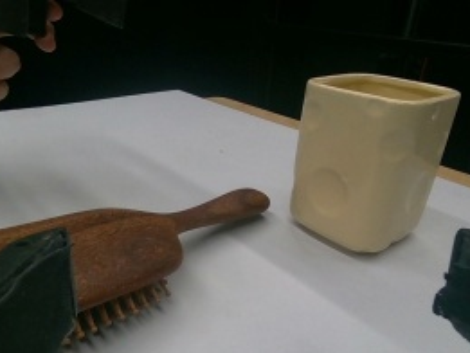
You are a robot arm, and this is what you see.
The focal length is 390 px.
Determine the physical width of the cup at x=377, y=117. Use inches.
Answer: 3.8 inches
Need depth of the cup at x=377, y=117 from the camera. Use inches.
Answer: 9.0 inches
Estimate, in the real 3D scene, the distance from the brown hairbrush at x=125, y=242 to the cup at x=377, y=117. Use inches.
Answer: 6.3 inches
